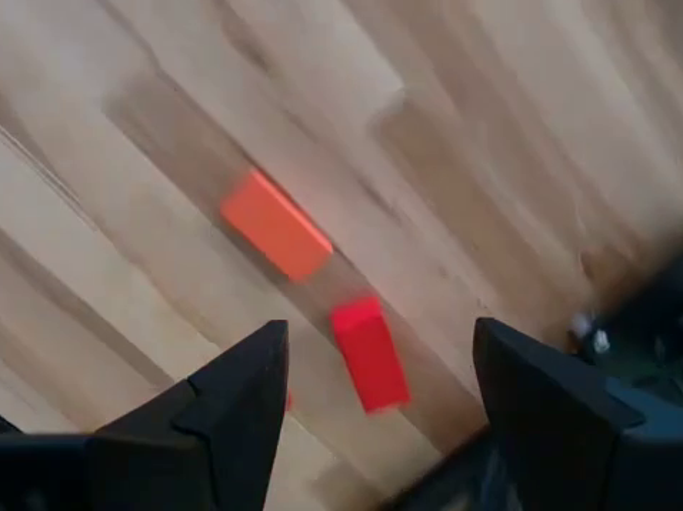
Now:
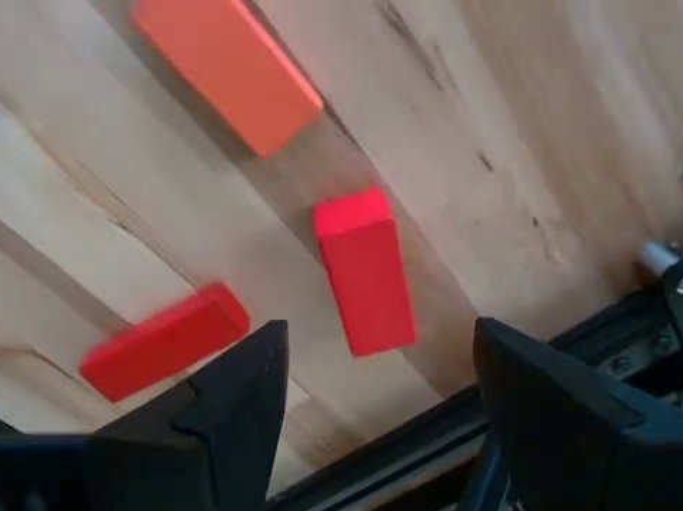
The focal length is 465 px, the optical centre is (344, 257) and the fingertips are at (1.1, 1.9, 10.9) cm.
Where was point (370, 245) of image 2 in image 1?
[370, 334]
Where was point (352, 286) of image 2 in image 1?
[361, 362]
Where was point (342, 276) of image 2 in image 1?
[353, 358]
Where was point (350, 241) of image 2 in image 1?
[357, 333]
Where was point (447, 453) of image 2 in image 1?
[452, 500]
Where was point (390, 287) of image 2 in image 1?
[386, 361]
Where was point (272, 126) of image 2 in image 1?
[302, 264]
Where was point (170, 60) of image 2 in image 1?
[240, 230]
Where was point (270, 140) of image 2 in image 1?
[302, 273]
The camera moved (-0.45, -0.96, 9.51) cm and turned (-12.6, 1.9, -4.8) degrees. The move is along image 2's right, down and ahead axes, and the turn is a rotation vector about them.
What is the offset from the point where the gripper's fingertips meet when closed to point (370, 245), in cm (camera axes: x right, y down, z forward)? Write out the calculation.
Match in image 1: (370, 334)
Lens distortion: small, but the shift is too small to rely on once the turn is undone
Estimated depth ≈ 17.2 cm
Right of the camera = (x - centre x) · depth / focal length = (370 - 344) · 17.2 / 465 = 1.0 cm
Down from the camera = (y - centre y) · depth / focal length = (245 - 257) · 17.2 / 465 = -0.4 cm
Offset = (right, down, depth) - fingertips = (1.0, -0.4, 17.2) - (1.1, 1.9, 10.9) = (-0.1, -2.3, 6.3) cm
Between the fingers? no
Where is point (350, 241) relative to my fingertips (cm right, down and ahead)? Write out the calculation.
Match in image 1: (357, 333)
Lens distortion: small, but the shift is too small to rely on once the turn is undone
Estimated depth ≈ 17.1 cm
Right of the camera = (x - centre x) · depth / focal length = (350 - 344) · 17.1 / 465 = 0.2 cm
Down from the camera = (y - centre y) · depth / focal length = (241 - 257) · 17.1 / 465 = -0.6 cm
Offset = (right, down, depth) - fingertips = (0.2, -0.6, 17.1) - (1.1, 1.9, 10.9) = (-0.9, -2.5, 6.2) cm
Between the fingers? no
